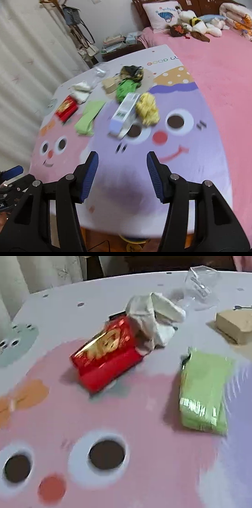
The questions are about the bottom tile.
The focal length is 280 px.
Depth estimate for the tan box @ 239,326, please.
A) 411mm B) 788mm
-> A
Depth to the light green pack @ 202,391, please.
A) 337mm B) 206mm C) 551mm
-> A
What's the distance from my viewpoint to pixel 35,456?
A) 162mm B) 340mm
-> B
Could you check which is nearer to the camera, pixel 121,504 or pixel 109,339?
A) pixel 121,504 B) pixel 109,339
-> A
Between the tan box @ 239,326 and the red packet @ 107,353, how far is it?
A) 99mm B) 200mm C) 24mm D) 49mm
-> B
